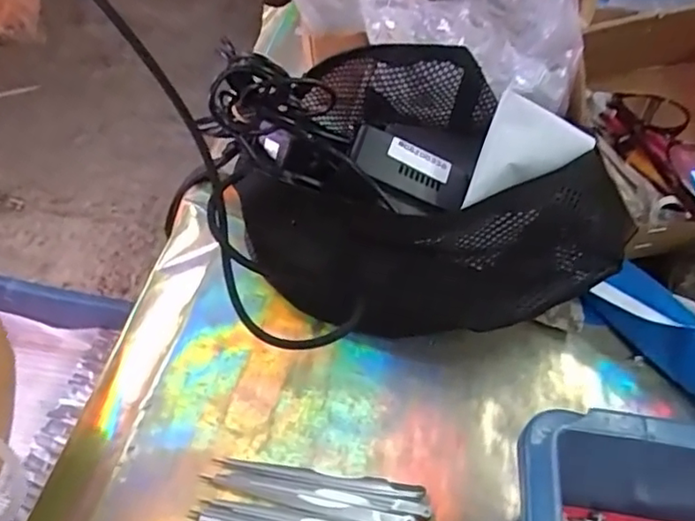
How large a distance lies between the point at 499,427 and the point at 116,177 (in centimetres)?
117.9

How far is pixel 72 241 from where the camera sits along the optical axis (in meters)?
1.209

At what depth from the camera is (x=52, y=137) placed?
58.37 inches

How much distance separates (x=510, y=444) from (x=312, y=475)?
11.4 centimetres

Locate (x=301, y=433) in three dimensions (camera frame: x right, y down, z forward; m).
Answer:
(-0.025, 0.094, 0.342)

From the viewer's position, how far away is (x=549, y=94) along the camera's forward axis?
388 mm

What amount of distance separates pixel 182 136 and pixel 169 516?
4.532ft

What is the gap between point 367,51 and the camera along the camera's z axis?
39.9 cm

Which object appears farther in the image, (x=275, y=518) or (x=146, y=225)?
(x=146, y=225)

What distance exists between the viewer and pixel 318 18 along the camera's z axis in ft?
1.976

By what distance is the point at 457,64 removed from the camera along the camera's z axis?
0.404 metres

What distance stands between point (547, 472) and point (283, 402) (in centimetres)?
15.7

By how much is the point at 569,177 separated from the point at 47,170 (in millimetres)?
1317

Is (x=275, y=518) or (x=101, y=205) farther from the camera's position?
(x=101, y=205)

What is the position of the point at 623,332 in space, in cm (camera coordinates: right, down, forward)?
(17.4, 4.5, 38.6)

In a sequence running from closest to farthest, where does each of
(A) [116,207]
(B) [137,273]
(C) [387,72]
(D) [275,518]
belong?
(D) [275,518], (C) [387,72], (B) [137,273], (A) [116,207]

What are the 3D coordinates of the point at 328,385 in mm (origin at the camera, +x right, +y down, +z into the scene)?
(-11, 73, 365)

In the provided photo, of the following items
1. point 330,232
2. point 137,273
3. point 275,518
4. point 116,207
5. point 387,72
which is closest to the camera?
point 275,518

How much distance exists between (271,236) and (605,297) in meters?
0.208

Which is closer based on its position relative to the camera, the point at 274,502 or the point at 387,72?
the point at 274,502

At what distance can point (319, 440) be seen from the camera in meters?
0.340

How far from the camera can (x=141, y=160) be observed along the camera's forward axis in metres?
1.380

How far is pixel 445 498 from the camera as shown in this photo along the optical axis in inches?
12.68
